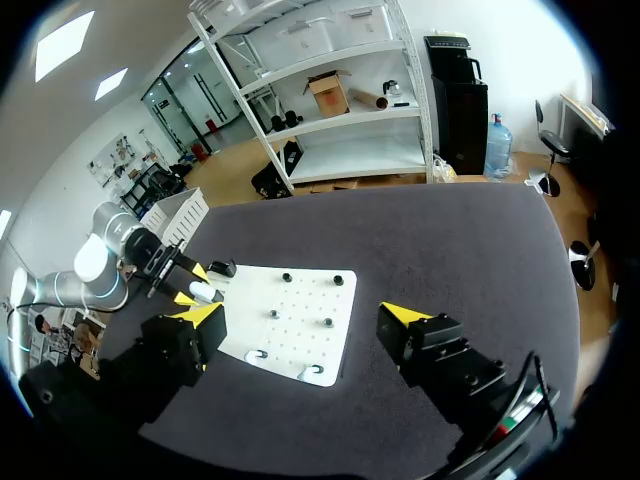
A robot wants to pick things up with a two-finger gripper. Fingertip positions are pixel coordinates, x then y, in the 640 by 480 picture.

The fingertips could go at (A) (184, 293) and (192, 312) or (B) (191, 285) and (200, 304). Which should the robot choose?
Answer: A

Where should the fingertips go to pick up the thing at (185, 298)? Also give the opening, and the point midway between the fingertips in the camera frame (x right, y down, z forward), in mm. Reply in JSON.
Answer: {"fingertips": [[182, 313], [192, 293]], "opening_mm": 43, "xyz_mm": [-212, 124, 317]}

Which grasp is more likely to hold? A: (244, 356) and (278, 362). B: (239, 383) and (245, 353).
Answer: A

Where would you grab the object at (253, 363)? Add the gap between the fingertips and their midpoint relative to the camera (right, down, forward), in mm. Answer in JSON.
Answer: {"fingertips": [[249, 367], [273, 348]], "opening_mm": 46, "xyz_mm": [-61, 165, 238]}

